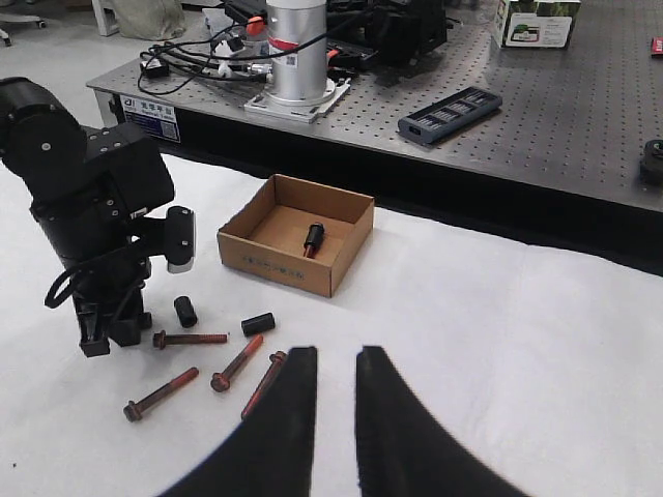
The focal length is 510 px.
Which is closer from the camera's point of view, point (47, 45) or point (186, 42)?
point (186, 42)

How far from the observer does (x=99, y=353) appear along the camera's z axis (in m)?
0.473

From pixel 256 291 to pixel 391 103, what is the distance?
0.459 meters

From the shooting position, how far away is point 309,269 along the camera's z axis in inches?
23.05

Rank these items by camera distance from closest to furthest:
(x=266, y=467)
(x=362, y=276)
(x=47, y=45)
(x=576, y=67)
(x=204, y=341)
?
1. (x=266, y=467)
2. (x=204, y=341)
3. (x=362, y=276)
4. (x=576, y=67)
5. (x=47, y=45)

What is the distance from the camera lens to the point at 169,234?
1.536 feet

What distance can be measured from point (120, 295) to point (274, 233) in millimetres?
257

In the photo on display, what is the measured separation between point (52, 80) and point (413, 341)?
327.7cm

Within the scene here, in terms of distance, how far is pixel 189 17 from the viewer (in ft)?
12.701

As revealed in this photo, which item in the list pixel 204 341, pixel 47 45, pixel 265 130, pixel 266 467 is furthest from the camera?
pixel 47 45

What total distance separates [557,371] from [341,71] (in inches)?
27.23

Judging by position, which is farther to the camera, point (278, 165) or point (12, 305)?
point (278, 165)

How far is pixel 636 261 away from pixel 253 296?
1.634 ft

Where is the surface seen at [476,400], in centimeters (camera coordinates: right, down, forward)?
(13.7, 17.0, 49.2)

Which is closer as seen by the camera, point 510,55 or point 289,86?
point 289,86

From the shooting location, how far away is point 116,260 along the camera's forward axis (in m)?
0.448

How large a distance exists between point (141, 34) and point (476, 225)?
3620mm

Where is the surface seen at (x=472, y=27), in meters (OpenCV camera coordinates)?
(0.338, -0.485, 1.246)

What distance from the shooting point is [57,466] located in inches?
17.54

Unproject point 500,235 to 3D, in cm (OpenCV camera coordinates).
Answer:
(23.6, 1.5, 72.0)

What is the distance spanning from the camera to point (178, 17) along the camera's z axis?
3727mm

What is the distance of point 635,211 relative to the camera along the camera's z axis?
0.646 metres

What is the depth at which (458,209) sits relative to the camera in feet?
2.495
